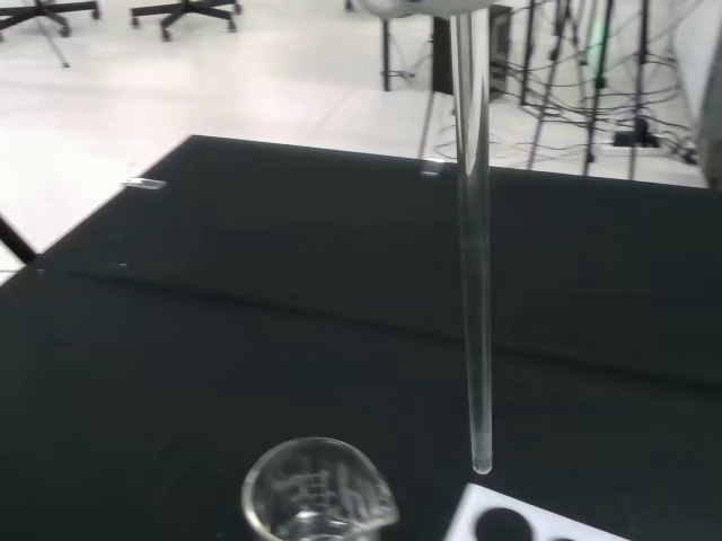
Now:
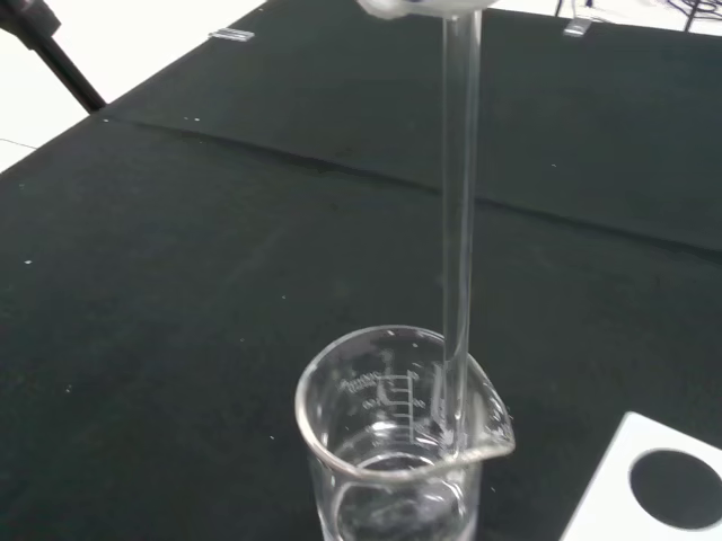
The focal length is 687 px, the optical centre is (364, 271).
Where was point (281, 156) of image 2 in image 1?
[201, 294]
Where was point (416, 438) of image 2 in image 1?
[332, 521]
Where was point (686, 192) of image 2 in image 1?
[519, 305]
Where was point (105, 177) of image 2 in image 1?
[47, 324]
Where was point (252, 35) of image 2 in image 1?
[164, 184]
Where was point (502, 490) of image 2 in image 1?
out of view
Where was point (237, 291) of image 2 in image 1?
[176, 416]
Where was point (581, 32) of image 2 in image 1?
[435, 172]
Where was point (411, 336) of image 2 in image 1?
[321, 444]
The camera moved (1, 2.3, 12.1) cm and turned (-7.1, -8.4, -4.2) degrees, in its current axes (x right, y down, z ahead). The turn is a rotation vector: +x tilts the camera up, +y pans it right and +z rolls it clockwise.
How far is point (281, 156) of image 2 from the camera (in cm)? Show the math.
Same point in image 1: (201, 294)
Lens distortion: small
Corrected for the turn = (201, 294) rotated by (7.1, 8.4, 4.2) degrees = (306, 201)
Disparity in y = 201 - 156 = 45 px
Pixels from centre = 201 - 271 = -70 px
Depth = (focal length * move down - pixels from centre * move ahead) / disparity = (687 * 2.3 - (-70) * 12.1) / 45 = (1580.1 - (-847)) / 45 = 2427.1 / 45 = 53.9 cm
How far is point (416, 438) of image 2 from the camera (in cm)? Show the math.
Same point in image 1: (332, 521)
Lens distortion: small
Corrected for the turn = (332, 521) rotated by (7.1, 8.4, 4.2) degrees = (418, 429)
Disparity in y = 429 - 438 = -9 px, too small to triangulate
Depth: about 29.6 cm
